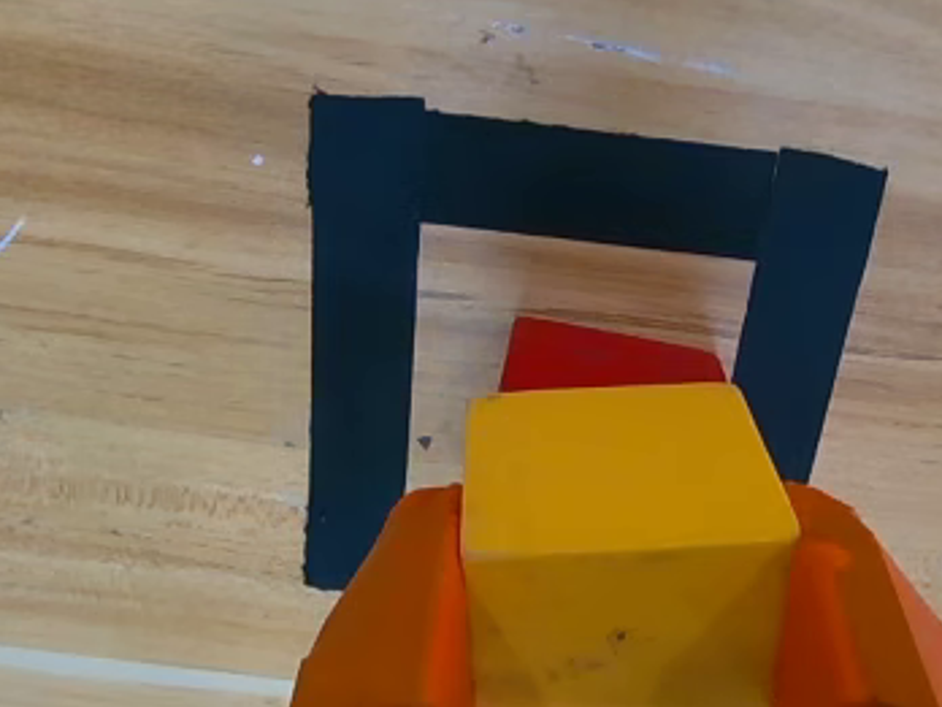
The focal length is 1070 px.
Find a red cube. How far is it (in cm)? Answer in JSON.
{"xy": [607, 356], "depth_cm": 19.9}
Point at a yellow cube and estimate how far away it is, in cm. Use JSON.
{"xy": [607, 537], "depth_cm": 12.7}
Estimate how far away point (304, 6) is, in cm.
17.8
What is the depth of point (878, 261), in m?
0.195
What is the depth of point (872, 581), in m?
0.118
